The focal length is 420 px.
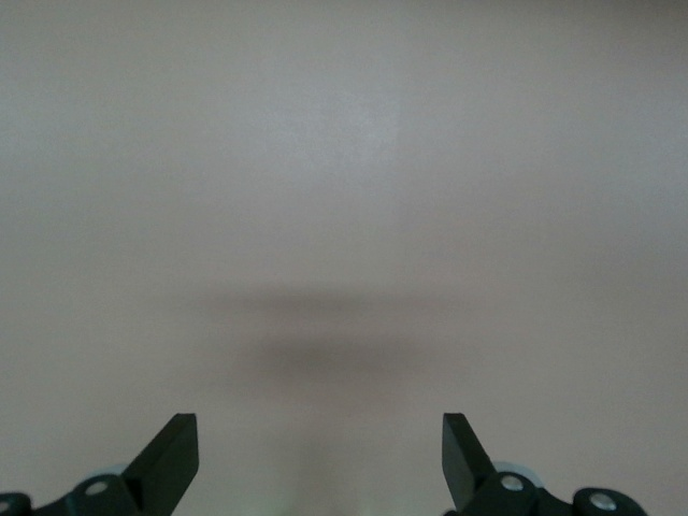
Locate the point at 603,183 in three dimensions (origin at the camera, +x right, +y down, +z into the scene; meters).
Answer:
(0.362, -0.112, 0.583)

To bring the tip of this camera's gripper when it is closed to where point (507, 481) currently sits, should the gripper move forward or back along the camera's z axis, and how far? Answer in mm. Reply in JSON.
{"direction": "back", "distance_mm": 58}

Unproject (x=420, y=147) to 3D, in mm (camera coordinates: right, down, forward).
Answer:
(101, -158, 571)

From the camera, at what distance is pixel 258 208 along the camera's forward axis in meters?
0.58

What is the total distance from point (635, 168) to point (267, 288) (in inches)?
21.61

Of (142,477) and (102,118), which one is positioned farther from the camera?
(102,118)

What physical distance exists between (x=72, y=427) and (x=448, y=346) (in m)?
0.59

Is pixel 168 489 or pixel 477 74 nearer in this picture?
pixel 168 489

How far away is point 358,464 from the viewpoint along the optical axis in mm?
655

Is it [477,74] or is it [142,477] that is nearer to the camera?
[142,477]

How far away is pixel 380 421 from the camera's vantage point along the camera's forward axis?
25.32 inches

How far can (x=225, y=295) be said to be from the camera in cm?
60.3

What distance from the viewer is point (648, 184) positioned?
58.5cm

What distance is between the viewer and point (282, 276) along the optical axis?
23.61 inches

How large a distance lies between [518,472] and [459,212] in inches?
16.47

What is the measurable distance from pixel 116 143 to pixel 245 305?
11.12 inches

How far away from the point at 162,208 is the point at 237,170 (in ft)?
0.39

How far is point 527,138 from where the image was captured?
571mm

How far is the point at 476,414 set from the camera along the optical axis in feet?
2.11

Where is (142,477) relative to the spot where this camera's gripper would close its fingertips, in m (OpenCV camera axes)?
(-0.046, -0.003, -0.050)

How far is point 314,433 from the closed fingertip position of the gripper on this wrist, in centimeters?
52.4

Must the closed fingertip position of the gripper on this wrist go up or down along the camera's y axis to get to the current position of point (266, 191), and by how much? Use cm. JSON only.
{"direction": "up", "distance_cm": 16.0}

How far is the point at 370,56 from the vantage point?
0.55 m

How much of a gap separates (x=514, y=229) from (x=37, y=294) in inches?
27.30

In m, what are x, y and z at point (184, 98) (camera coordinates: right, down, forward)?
(-0.217, -0.219, 0.552)
